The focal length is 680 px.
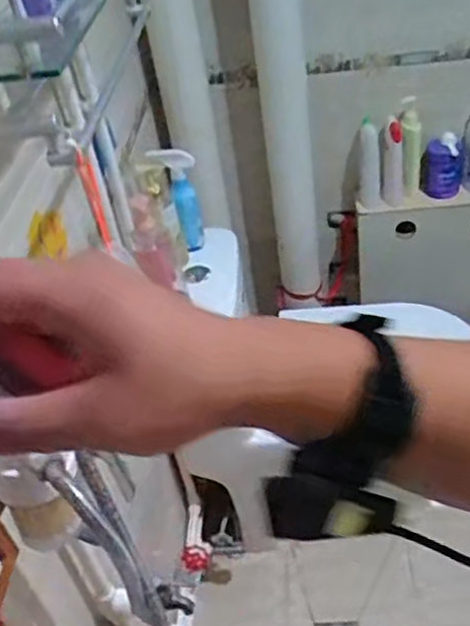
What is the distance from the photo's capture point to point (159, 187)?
4.255ft

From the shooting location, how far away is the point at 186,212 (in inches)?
54.26

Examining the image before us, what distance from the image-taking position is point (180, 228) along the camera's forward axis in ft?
4.478

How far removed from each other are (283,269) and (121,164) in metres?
0.769

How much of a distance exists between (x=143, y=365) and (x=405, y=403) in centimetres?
12.7

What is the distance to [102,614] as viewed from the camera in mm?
1044

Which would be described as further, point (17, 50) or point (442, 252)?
point (442, 252)

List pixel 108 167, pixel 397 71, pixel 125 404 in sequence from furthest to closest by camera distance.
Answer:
1. pixel 397 71
2. pixel 108 167
3. pixel 125 404

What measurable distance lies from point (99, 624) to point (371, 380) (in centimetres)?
88.9

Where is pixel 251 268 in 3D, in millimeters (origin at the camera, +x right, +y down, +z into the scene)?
(50, -123, 1900)

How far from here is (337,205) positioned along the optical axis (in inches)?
72.40

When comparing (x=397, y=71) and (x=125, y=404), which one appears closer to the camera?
(x=125, y=404)

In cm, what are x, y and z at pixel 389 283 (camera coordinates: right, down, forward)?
(44.4, -8.5, 191.9)

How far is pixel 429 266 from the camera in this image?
1841 mm

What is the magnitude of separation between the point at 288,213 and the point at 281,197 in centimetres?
5.7

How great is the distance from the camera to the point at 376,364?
321 millimetres

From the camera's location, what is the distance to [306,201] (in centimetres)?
182.0

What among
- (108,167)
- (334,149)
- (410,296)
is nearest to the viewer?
(108,167)

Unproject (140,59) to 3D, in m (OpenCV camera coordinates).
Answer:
(-0.193, -0.525, 1.437)

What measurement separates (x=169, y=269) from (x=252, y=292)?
2.369ft

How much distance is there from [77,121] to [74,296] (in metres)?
0.816

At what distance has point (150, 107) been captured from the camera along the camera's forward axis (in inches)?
58.13

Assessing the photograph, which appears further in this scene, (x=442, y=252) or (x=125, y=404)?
(x=442, y=252)
